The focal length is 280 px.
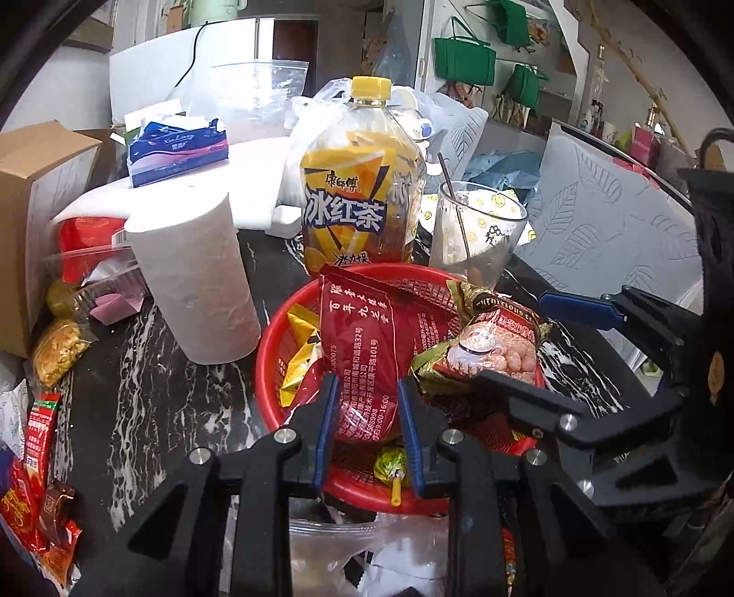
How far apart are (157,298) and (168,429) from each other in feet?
0.326

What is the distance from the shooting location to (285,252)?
32.7 cm

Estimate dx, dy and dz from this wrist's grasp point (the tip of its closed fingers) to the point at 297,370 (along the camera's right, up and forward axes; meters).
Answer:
(-0.038, 0.002, 0.019)

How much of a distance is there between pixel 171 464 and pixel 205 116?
0.512 metres

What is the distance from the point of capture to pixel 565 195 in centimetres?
44.5

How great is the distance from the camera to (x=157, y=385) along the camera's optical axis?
0.186 m

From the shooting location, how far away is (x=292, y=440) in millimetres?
76

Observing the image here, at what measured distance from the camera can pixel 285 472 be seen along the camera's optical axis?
0.067 meters

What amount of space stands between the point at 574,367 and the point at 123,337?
47.2cm

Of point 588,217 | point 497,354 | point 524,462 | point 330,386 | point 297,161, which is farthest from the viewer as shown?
point 588,217

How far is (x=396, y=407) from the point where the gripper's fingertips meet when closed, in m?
0.019

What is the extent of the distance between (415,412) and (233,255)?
5.89 inches

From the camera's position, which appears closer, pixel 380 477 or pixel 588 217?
pixel 380 477

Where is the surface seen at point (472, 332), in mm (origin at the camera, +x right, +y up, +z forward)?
(55, -11, 138)

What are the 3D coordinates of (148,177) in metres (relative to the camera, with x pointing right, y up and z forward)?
(-0.278, 0.171, 0.250)

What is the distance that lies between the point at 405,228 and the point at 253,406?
17.9 centimetres

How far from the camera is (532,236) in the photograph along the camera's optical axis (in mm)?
345

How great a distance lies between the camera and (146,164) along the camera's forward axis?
239 mm

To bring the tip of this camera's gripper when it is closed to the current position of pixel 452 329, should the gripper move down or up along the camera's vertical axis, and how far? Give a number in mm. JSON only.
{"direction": "up", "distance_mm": 23}

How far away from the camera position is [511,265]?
35.0cm

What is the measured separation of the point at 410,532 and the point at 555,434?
0.300 ft

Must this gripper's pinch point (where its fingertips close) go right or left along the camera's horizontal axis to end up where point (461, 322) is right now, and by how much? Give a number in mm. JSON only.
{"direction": "right", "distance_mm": 59}

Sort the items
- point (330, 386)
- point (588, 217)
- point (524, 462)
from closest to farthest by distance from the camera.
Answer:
1. point (524, 462)
2. point (330, 386)
3. point (588, 217)

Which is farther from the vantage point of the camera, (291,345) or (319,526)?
(291,345)

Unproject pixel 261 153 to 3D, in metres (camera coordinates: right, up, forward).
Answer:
(-0.147, 0.222, 0.333)

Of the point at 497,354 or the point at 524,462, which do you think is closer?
the point at 524,462

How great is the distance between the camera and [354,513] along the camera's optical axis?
0.142m
